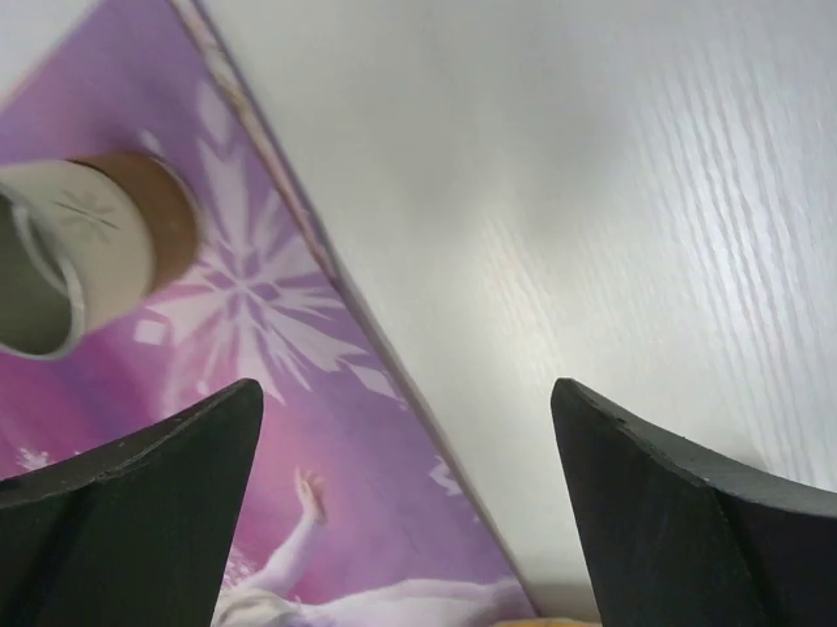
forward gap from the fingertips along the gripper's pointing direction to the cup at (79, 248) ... 58 millimetres
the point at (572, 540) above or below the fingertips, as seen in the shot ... Below
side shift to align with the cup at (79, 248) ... Left 120 millimetres
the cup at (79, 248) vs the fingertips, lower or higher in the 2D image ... Higher
